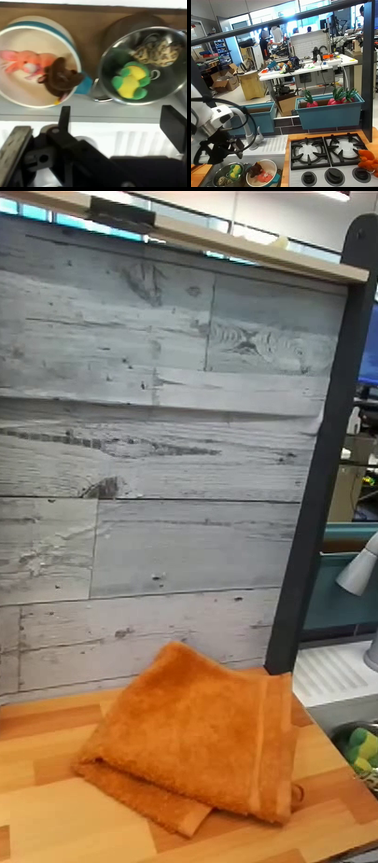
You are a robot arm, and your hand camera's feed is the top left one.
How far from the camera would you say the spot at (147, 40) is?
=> 11 inches
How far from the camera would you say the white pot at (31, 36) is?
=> 10 inches
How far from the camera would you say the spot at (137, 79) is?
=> 12 inches
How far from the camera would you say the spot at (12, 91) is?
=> 11 inches
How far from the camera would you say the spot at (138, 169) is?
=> 3 inches
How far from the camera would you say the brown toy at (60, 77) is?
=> 9 inches
